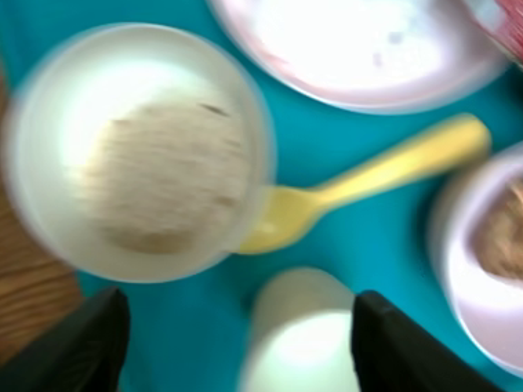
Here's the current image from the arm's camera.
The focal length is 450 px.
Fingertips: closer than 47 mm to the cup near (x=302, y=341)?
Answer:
no
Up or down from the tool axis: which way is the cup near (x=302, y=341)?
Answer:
down
